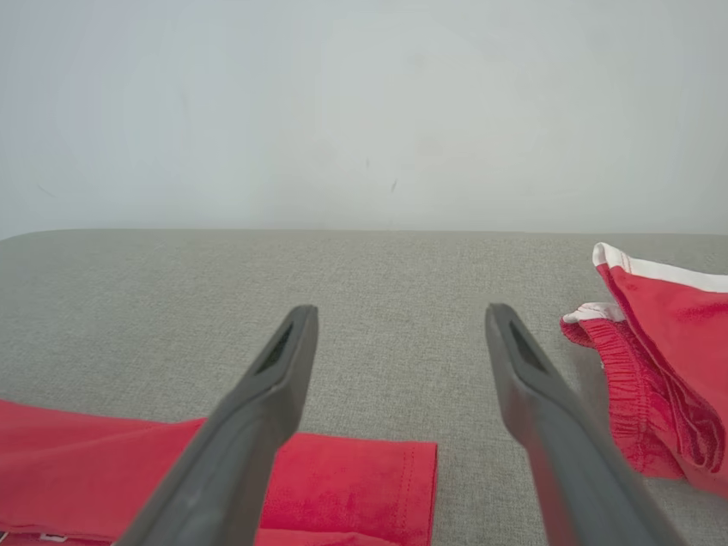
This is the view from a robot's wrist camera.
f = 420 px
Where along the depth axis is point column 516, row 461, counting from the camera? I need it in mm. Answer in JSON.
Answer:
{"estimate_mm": 230}
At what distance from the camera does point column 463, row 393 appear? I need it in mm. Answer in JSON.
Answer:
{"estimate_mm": 269}
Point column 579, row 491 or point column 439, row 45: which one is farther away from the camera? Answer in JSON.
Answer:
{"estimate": "point column 439, row 45"}
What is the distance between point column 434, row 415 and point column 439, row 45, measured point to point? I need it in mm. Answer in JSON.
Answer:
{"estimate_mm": 392}
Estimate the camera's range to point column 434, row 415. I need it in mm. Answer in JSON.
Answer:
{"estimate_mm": 260}
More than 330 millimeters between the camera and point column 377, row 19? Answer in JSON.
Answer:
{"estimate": true}
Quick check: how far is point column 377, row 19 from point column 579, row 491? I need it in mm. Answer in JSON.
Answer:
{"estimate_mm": 501}
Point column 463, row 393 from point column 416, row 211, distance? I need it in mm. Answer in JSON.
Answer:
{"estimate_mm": 359}
